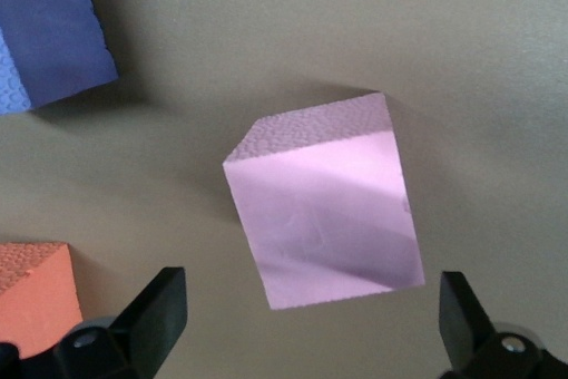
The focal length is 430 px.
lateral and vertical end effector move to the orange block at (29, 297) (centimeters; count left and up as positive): (14, -2)
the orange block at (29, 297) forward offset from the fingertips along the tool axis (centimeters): 4
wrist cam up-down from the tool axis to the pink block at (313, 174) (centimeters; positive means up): 5
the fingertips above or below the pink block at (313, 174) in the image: below
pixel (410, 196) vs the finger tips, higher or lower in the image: higher
